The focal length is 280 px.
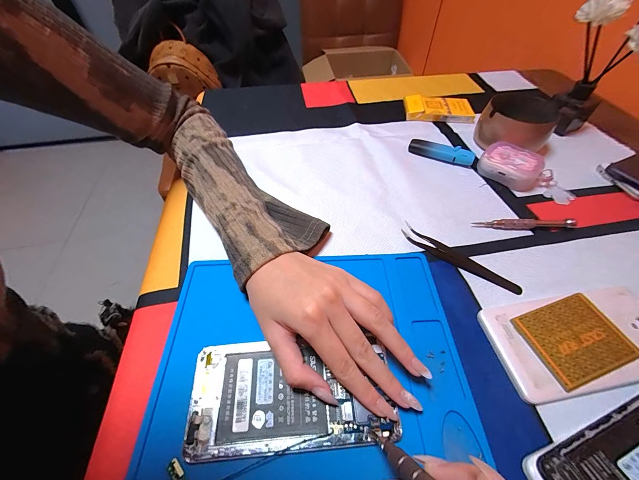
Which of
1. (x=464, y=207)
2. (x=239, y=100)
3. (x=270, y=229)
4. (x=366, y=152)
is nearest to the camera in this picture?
(x=270, y=229)

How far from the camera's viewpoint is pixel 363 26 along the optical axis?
3.653ft

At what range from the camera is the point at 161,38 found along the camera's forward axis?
2.537 ft

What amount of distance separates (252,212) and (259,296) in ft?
0.265

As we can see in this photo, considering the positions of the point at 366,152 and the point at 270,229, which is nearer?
the point at 270,229

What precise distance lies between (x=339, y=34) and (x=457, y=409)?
1.348 metres

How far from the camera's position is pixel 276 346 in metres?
0.198

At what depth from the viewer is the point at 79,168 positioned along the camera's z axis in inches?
59.79

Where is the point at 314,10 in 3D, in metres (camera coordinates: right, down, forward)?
(-0.018, -0.885, 1.079)

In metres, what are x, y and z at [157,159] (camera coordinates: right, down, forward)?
(-0.938, -0.466, 1.617)

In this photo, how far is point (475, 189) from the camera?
0.337m

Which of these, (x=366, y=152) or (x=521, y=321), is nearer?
(x=521, y=321)

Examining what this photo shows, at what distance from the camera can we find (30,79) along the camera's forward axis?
0.693 feet

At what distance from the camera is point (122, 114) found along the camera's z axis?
270 mm

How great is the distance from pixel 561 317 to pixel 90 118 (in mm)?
451

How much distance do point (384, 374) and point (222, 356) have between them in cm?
12.0

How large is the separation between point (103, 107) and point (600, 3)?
20.71 inches

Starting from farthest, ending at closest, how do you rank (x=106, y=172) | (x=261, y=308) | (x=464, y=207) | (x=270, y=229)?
(x=106, y=172)
(x=464, y=207)
(x=270, y=229)
(x=261, y=308)

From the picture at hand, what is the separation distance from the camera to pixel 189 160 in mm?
301

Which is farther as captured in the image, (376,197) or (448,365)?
(376,197)

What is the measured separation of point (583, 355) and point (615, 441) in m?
0.054

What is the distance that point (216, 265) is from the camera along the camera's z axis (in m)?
0.270

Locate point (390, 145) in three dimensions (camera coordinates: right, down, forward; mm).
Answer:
(100, -135, 398)
